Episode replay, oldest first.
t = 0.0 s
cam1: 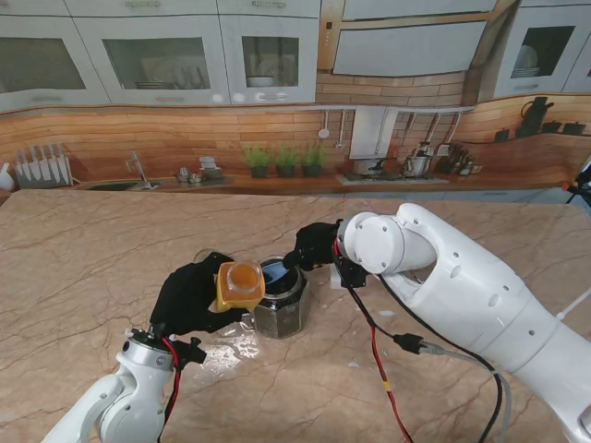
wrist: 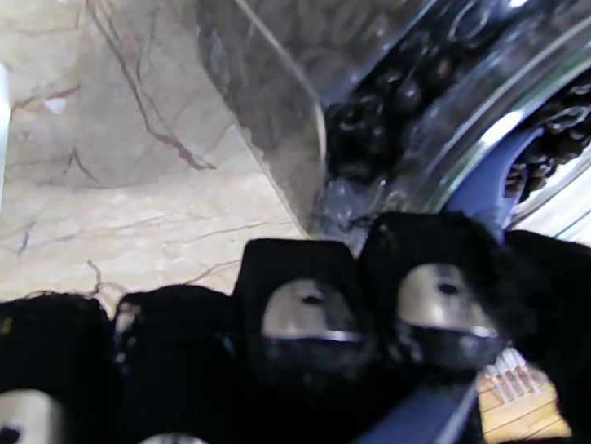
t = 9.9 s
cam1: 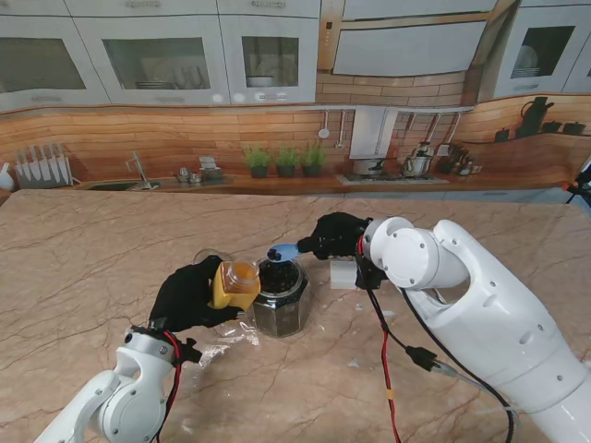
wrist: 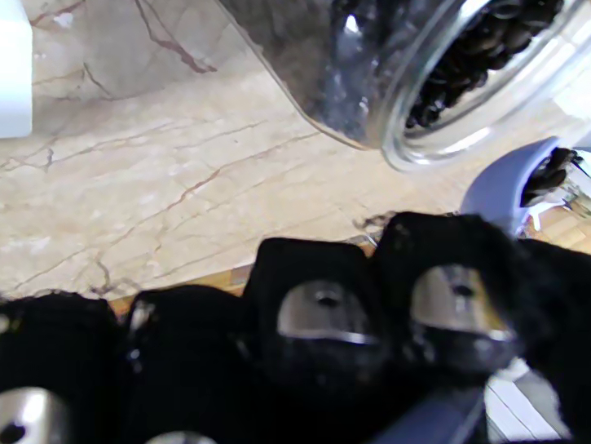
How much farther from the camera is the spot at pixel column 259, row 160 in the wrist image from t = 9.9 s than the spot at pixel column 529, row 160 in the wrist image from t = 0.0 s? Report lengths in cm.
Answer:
21.7
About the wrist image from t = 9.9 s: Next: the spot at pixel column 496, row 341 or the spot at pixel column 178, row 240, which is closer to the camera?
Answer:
spot at pixel column 496, row 341
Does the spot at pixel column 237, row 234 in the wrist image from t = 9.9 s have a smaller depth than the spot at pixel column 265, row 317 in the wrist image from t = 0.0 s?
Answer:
no
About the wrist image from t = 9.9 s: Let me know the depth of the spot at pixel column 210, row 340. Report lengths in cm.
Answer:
8.1
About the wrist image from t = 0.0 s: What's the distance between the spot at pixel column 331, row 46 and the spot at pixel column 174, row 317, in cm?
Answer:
6.7
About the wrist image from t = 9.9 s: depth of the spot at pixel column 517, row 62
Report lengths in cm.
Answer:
18.2
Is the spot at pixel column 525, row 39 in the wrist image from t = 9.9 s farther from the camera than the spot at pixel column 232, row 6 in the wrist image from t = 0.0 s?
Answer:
yes
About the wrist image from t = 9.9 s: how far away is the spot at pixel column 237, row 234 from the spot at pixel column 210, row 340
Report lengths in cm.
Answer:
37.2
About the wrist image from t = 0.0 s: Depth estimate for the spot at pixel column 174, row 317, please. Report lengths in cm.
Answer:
8.5
